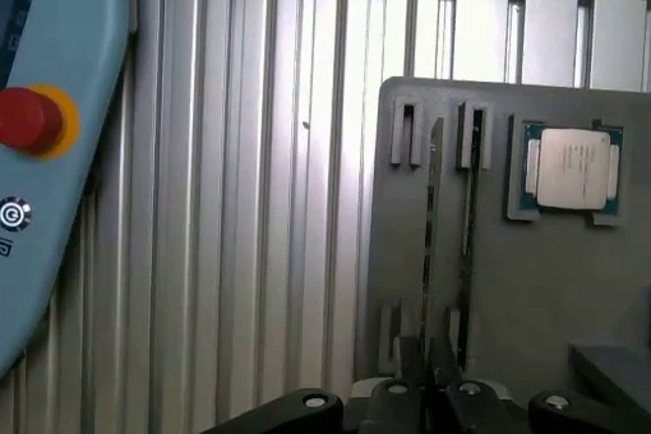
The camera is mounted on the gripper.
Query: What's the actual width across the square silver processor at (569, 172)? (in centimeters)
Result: Approx. 4.8 centimeters.
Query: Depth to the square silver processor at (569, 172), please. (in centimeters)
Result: Approx. 26.7 centimeters.
